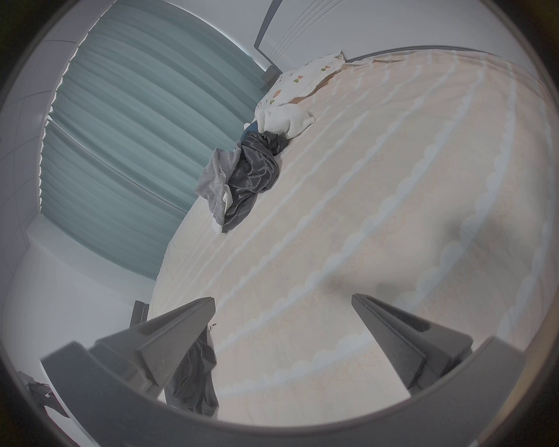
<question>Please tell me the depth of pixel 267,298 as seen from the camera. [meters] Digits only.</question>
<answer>0.192</answer>
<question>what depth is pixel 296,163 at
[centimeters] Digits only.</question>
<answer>30.8</answer>
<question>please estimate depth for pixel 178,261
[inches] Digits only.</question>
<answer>27.1</answer>
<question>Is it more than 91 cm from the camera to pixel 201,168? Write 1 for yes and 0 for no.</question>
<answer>1</answer>
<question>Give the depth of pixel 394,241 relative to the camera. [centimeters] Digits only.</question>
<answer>11.8</answer>
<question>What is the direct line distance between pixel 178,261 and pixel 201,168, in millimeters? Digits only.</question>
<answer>1113</answer>
